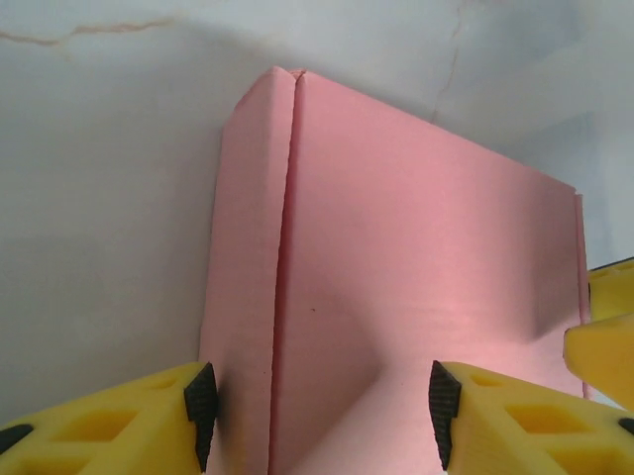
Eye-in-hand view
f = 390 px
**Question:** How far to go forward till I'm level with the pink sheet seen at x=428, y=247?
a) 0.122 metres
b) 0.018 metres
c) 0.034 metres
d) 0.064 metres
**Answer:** c

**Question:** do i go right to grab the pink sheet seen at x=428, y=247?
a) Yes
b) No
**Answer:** a

